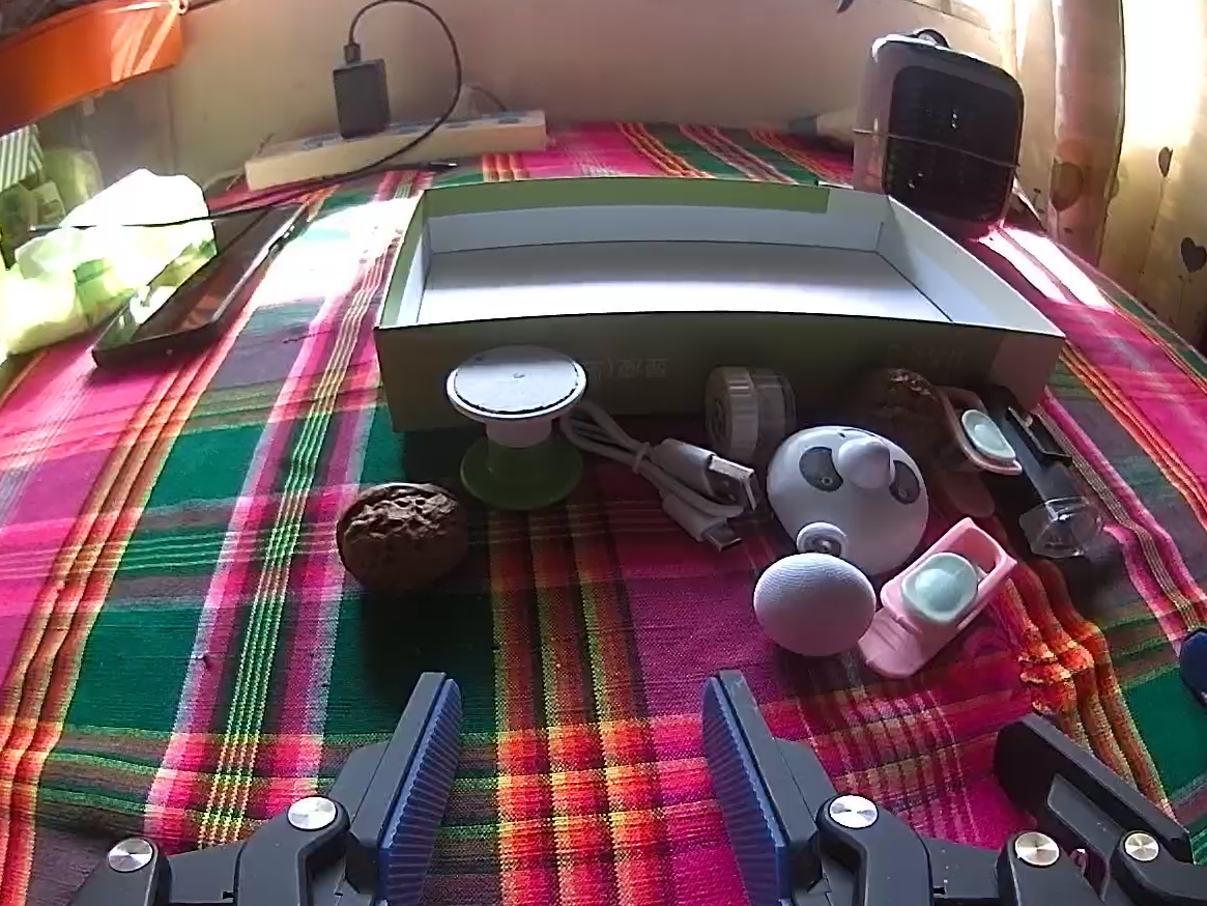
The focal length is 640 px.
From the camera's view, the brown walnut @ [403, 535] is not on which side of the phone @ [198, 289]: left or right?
Left.
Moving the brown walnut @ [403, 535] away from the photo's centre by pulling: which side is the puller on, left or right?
Left.
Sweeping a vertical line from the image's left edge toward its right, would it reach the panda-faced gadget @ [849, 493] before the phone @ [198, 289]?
No.
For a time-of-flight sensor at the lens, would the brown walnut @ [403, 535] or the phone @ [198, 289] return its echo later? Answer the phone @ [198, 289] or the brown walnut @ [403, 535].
The phone.
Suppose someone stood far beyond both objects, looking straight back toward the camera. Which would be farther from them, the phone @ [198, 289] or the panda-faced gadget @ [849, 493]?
The panda-faced gadget.
